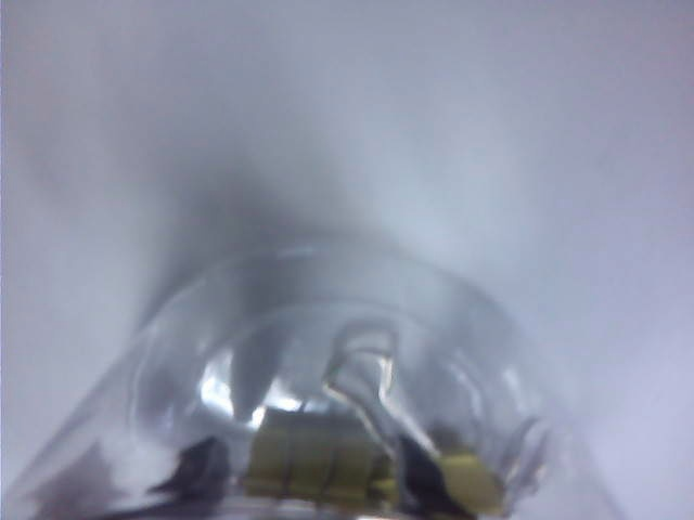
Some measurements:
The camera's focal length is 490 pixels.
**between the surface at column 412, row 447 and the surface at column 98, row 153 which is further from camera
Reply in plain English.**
the surface at column 412, row 447

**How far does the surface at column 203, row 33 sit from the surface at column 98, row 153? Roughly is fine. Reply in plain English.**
That's roughly 3 cm.

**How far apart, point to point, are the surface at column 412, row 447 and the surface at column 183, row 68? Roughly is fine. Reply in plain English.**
That's roughly 9 cm.

